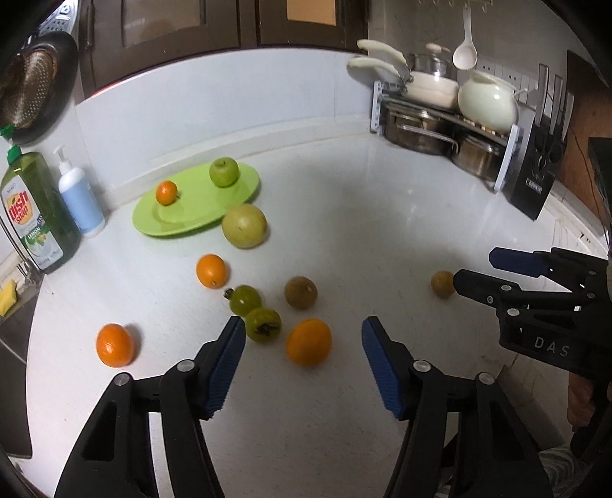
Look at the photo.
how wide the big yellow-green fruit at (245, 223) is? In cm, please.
The big yellow-green fruit at (245, 223): about 4.8 cm.

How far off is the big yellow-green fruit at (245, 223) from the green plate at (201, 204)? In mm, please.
Best guess: 147 mm.

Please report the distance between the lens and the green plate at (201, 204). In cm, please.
It's roughly 33.6 cm from the lens.

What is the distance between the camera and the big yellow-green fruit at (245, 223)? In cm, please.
About 23.9 cm.

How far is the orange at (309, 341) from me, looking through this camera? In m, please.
Around 0.159 m.

